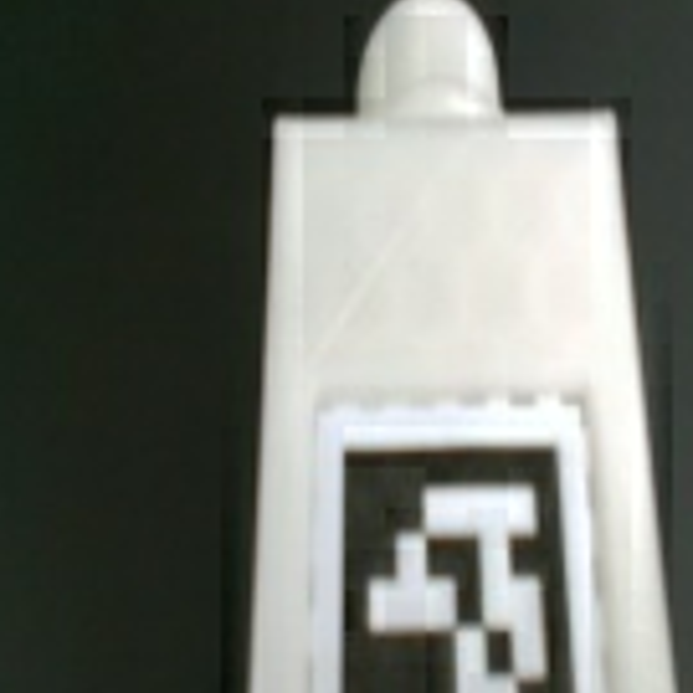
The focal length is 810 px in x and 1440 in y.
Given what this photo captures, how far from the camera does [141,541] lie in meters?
0.18

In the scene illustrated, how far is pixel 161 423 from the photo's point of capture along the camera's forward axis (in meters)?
0.18

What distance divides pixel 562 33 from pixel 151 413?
3.92 inches

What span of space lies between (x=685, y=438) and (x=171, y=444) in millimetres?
108

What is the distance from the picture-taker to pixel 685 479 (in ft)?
0.53

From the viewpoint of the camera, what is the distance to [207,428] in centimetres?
17.6

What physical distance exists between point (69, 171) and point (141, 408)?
0.113 ft

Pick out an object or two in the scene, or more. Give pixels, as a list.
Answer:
- white stool leg [454,418]

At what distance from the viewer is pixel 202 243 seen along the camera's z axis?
0.18 metres

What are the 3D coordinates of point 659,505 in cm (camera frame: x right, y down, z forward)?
(6.4, 1.8, 16.2)

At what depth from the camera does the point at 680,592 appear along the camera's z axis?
0.16 meters

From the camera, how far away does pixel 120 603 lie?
175mm

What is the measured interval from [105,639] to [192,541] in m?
0.02

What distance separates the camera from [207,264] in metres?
0.18

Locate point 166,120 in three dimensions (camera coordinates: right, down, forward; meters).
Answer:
(-0.040, -0.028, 0.184)
